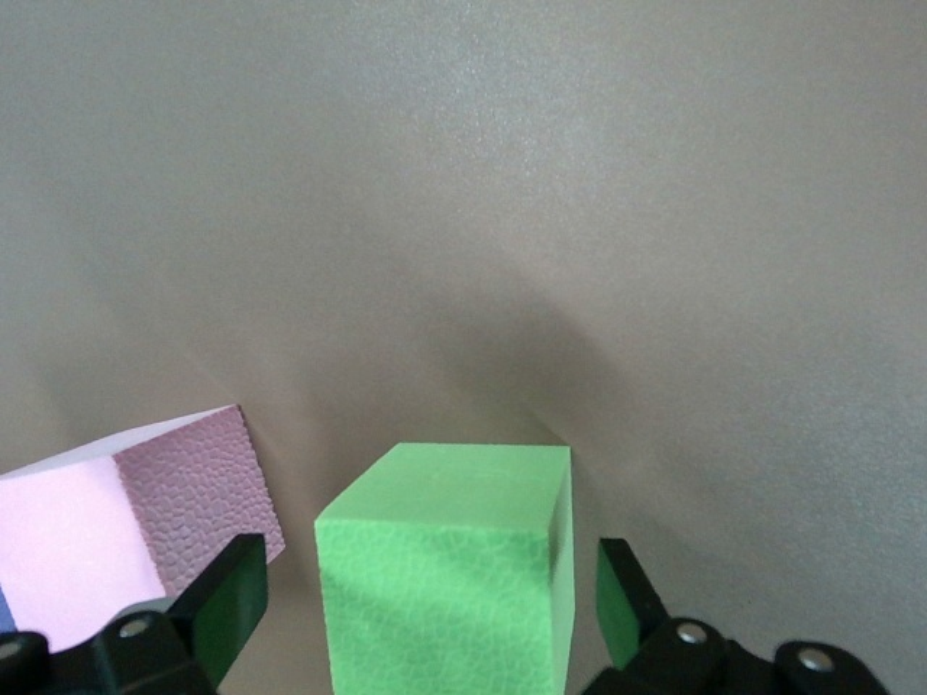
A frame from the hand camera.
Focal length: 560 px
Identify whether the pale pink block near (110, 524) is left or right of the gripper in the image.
Left.
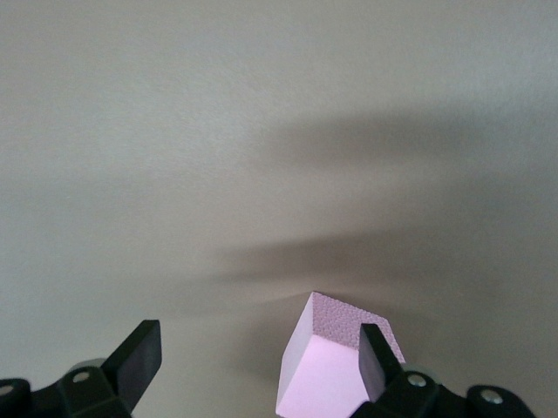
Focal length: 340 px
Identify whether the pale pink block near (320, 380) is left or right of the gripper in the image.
Right.
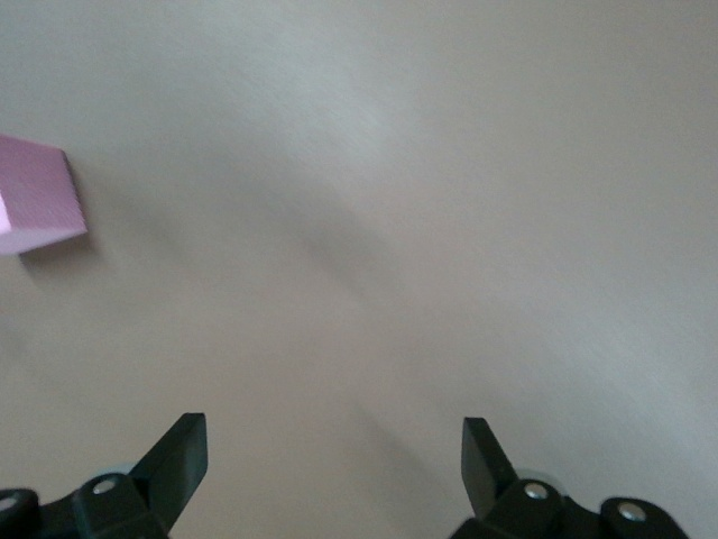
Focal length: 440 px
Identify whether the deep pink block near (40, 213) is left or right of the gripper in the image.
Left.
